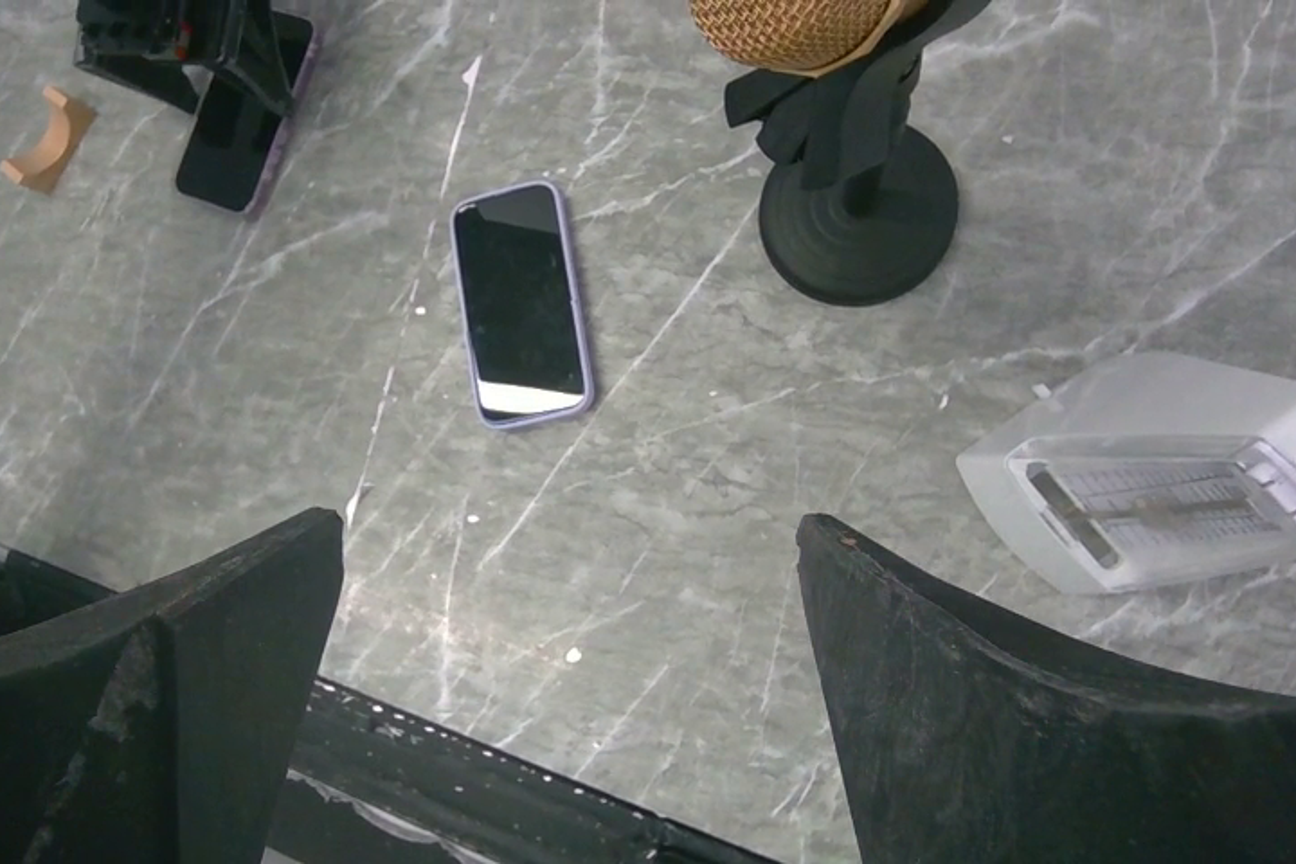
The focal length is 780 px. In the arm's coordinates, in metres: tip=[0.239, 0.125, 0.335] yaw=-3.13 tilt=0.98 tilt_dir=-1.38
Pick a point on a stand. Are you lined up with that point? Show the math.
Stand: pixel (837, 233)
Going straight down, the gripper lands at: (732, 504)
Error right in the image ~ 0.064 m
Error up in the image ~ 0.153 m
Image right, in the arm's axes = (cos(yaw), sin(yaw)) = (cos(-3.13), sin(-3.13)) = (-1.000, -0.012)
Image up, in the arm's axes = (-sin(yaw), cos(yaw)) = (0.012, -1.000)
Move = error right * image right + error up * image up = 0.064 * (-1.000, -0.012) + 0.153 * (0.012, -1.000) = (-0.062, -0.154) m
Goal = tip + move = (0.239, 0.125) + (-0.062, -0.154) = (0.177, -0.029) m
Distance to move = sqrt((-0.062)**2 + (-0.154)**2) = 0.166 m
Lined up (within 0.02 m)? 0.166 >= 0.02, so no
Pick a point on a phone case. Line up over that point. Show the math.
Phone case: pixel (584, 350)
Going straight down, the gripper lands at: (732, 504)
Error right in the image ~ -0.087 m
Error up in the image ~ 0.094 m
Image right, in the arm's axes = (cos(yaw), sin(yaw)) = (cos(-3.13), sin(-3.13)) = (-1.000, -0.012)
Image up, in the arm's axes = (-sin(yaw), cos(yaw)) = (0.012, -1.000)
Move = error right * image right + error up * image up = -0.087 * (-1.000, -0.012) + 0.094 * (0.012, -1.000) = (0.088, -0.093) m
Goal = tip + move = (0.239, 0.125) + (0.088, -0.093) = (0.327, 0.032) m
Distance to move = sqrt(0.088**2 + (-0.093)**2) = 0.128 m
Lined up before the move (within 0.02 m)? 0.128 >= 0.02, so no
